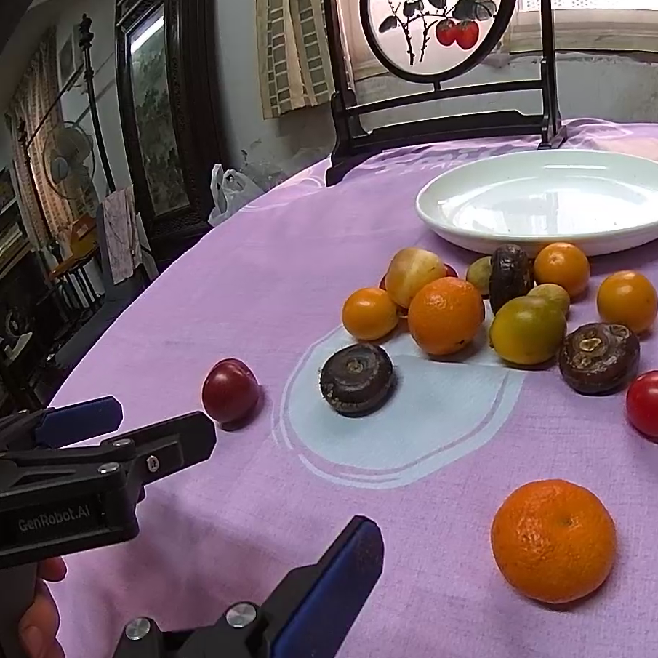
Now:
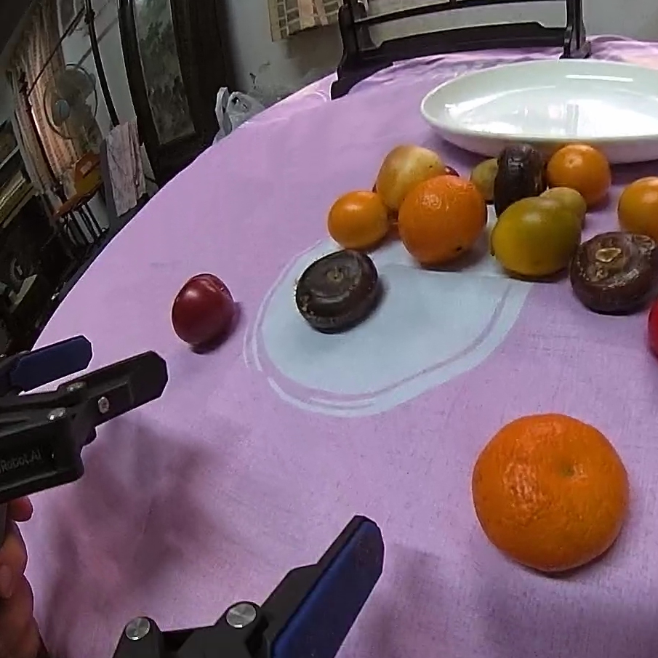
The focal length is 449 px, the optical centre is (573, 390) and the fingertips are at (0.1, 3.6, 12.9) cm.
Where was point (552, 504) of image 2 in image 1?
[556, 548]
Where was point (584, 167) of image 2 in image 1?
[566, 264]
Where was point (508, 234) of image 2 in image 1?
[504, 330]
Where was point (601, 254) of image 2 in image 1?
[584, 345]
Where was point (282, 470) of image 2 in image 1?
[319, 535]
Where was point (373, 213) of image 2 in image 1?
[383, 309]
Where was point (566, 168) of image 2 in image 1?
[551, 265]
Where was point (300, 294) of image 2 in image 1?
[325, 383]
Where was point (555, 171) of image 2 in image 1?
[541, 268]
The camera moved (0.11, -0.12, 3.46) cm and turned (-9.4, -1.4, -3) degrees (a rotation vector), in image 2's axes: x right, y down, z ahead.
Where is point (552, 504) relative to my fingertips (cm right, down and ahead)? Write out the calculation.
Same point in image 1: (556, 548)
Lens distortion: too large to triangulate
Depth ≈ 11.0 cm
Right of the camera = (x - centre x) × depth / focal length = (552 - 573) × 11.0 / 449 = -0.5 cm
Down from the camera = (y - centre y) × depth / focal length = (504 - 390) × 11.0 / 449 = 2.8 cm
From the fingertips = (right, down, depth) - fingertips = (-0.5, 2.8, 11.0) - (0.1, 3.6, 12.9) = (-0.6, -0.8, -1.9) cm
Between the fingers? maybe
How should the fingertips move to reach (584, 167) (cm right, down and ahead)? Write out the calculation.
Same point in image 1: (566, 264)
Lens distortion: too large to triangulate
Depth ≈ 22.2 cm
Right of the camera ≈ 0.6 cm
Down from the camera ≈ -12.1 cm
From the fingertips = (right, down, depth) - fingertips = (0.6, -12.1, 22.2) - (0.1, 3.6, 12.9) = (0.5, -15.7, 9.3) cm
Between the fingers? no
